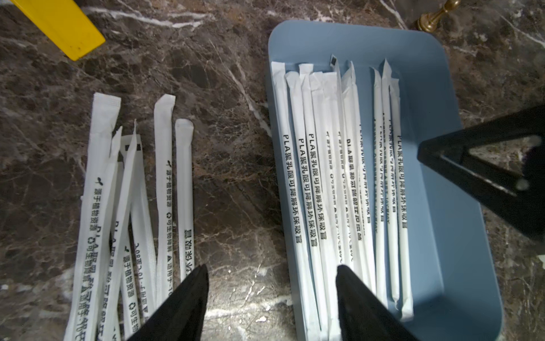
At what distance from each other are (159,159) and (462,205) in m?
0.275

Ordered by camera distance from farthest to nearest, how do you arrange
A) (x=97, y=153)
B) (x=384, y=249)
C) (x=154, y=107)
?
(x=384, y=249) → (x=154, y=107) → (x=97, y=153)

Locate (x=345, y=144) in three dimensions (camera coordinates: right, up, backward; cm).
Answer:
(7.4, 1.9, -18.1)

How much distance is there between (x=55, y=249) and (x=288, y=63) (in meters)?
0.229

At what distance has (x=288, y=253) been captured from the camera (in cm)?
16.0

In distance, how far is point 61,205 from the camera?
0.135 meters

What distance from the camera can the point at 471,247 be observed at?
0.177m

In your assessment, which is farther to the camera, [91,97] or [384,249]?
[384,249]

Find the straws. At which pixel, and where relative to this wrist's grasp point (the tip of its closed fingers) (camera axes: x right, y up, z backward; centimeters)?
(312, 177), offset (4.1, 4.0, -7.9)

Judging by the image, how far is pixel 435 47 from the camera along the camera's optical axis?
18.8 cm

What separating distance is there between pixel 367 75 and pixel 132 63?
0.225m

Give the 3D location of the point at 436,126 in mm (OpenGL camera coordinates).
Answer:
(174, 38, -197)

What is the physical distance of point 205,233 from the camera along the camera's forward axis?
6.13 inches

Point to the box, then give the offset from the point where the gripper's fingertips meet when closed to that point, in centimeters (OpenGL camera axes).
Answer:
[442,207], offset (17.8, 1.1, -9.9)

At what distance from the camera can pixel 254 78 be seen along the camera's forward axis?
183 millimetres

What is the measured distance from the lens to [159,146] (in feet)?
0.499

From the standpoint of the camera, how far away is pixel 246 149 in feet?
0.565

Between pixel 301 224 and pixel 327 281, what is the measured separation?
1.97 inches

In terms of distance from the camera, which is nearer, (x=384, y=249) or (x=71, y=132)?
(x=71, y=132)
